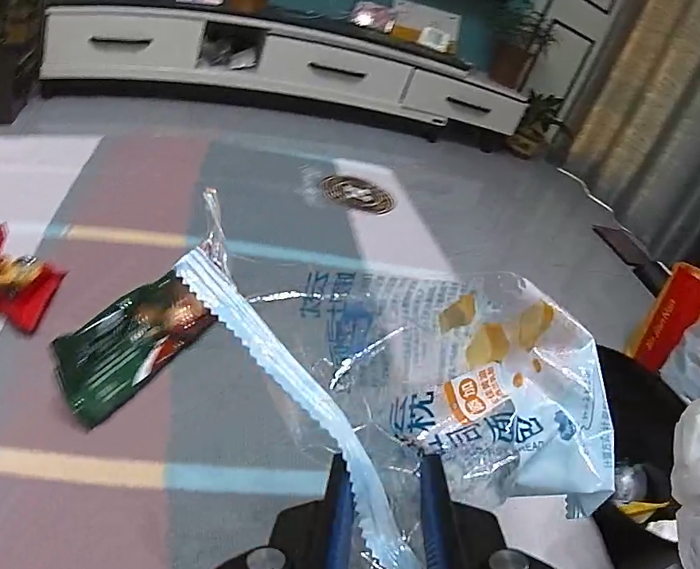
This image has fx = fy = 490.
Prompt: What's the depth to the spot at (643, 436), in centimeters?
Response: 43.6

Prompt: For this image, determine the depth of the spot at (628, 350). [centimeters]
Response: 123.9

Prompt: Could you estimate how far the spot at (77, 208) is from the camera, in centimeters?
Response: 37.6

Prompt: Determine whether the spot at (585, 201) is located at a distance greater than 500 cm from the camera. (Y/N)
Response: N

